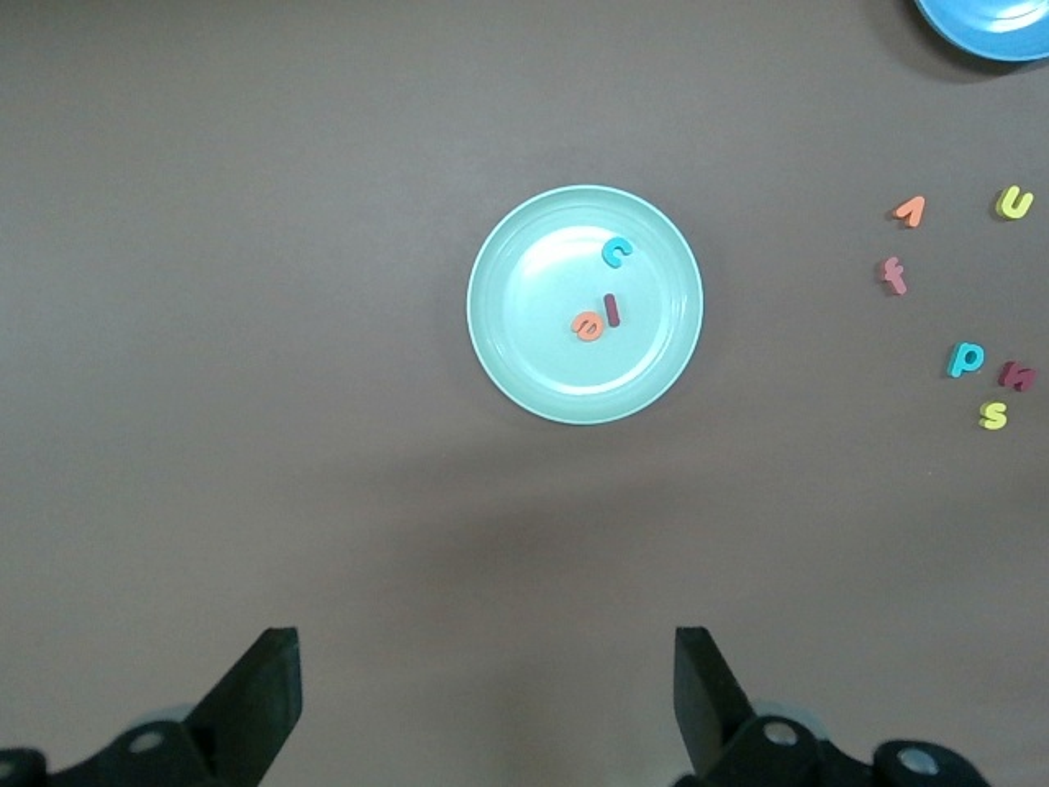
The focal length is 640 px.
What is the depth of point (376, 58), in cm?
51.8
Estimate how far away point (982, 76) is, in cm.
52.7
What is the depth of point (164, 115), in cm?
52.3
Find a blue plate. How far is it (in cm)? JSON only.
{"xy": [541, 274], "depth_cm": 54.1}
